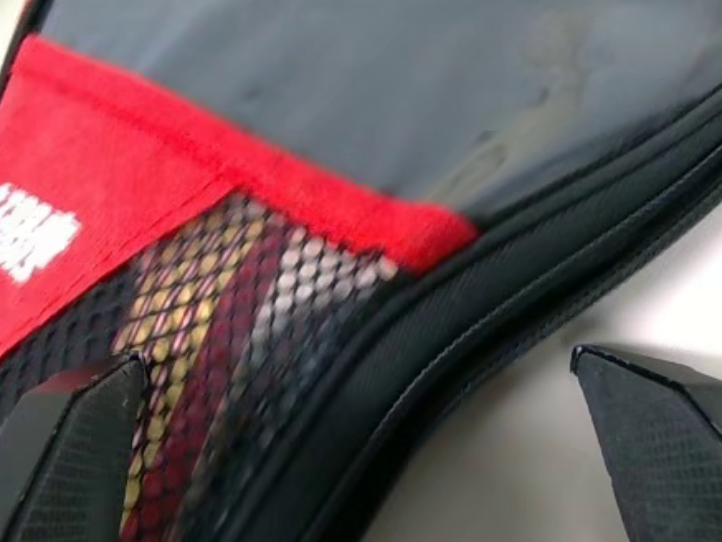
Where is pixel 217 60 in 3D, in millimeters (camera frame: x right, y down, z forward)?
(-29, -43, 132)

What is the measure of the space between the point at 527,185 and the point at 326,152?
0.033 metres

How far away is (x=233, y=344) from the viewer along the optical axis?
101 mm

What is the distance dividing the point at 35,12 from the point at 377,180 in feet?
0.404

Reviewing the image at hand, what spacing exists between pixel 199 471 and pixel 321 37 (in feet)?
0.273

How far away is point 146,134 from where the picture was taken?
13.0 centimetres

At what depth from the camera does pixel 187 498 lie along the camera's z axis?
89mm

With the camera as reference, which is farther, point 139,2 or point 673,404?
point 139,2

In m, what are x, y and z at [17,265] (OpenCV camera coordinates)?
(-0.067, -0.001, 0.121)

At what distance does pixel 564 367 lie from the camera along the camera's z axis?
0.109 m

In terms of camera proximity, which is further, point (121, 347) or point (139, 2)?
point (139, 2)

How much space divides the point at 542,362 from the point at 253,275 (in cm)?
5.0

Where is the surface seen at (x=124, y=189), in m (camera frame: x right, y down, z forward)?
(-0.047, -0.016, 0.126)

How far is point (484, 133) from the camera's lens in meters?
0.105

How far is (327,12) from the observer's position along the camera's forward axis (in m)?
0.130

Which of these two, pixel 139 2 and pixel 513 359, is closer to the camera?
pixel 513 359

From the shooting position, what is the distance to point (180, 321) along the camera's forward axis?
105 millimetres

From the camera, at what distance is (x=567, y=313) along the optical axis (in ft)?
0.350

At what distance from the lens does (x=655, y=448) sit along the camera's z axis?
0.276 ft

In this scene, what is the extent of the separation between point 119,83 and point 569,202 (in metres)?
0.098

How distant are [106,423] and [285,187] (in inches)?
1.86
